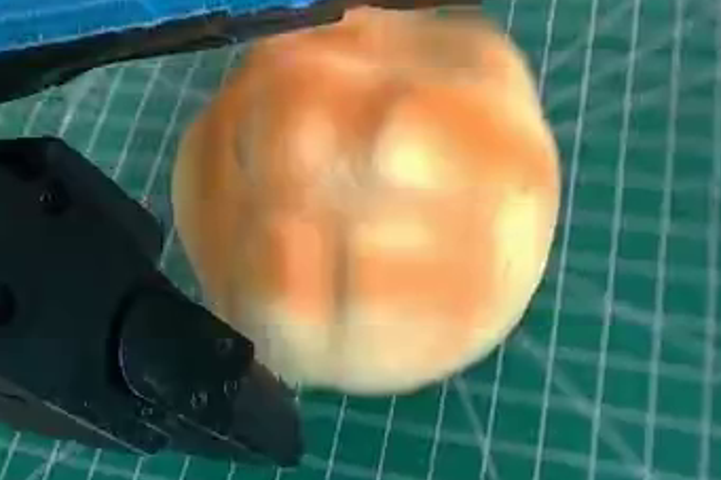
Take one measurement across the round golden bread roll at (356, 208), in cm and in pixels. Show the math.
Real span ~ 6.8 cm
Edges: (193, 266), (554, 140)
Span in the image = sqrt((554 - 193)**2 + (266 - 140)**2) = 382 px
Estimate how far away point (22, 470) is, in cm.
17.0
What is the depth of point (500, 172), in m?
0.137
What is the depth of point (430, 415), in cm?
16.0
